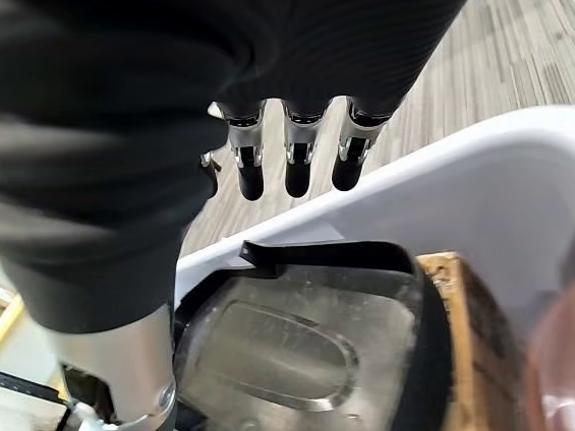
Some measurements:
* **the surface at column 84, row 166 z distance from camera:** 5 cm.
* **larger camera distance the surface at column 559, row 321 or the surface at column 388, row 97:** The surface at column 559, row 321.
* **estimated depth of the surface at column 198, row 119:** 6 cm.
